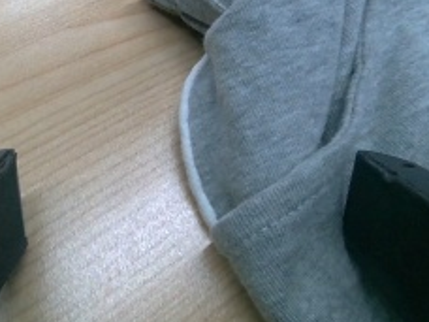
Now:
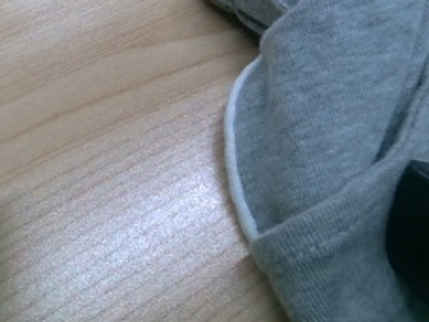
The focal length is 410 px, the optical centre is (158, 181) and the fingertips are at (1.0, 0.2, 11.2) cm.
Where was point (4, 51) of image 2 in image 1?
out of view
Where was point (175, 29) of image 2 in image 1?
[110, 9]
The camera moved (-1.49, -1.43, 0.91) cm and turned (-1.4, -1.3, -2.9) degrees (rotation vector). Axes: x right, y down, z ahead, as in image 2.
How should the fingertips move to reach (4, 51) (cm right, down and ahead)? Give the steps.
In image 1: out of view, so can't triangulate
Estimated depth ≈ 13.9 cm
Right of the camera = (x − centre x) × depth ÷ focal length = (4 − 158) × 13.9 ÷ 410 = -5.2 cm
Down from the camera = (y − centre y) × depth ÷ focal length = (51 − 181) × 13.9 ÷ 410 = -4.4 cm
From the fingertips = (right, down, depth) − fingertips = (-5.2, -4.4, 13.9) − (1.0, 0.2, 11.2) = (-6.2, -4.6, 2.7) cm
Between the fingers? no
